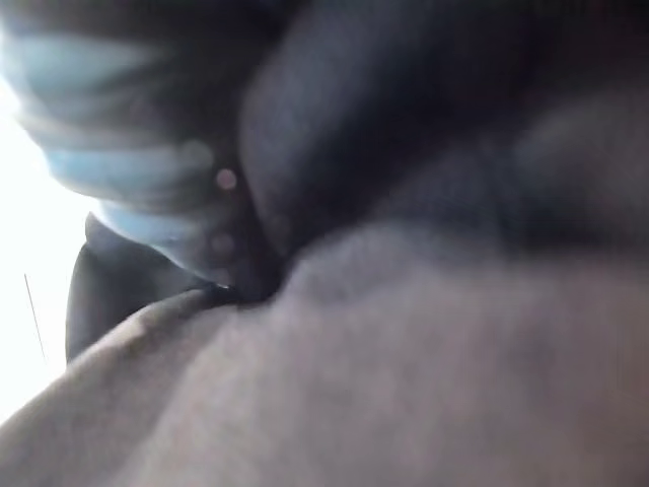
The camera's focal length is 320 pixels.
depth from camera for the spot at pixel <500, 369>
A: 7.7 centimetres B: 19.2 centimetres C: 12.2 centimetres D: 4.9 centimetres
A
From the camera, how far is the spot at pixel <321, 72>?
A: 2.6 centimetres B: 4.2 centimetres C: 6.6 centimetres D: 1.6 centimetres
C
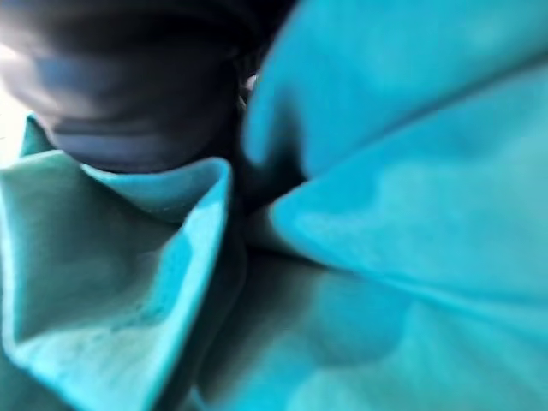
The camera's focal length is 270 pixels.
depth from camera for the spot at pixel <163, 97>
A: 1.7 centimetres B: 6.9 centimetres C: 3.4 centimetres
B
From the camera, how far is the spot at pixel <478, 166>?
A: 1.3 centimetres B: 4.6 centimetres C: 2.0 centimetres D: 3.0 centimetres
B
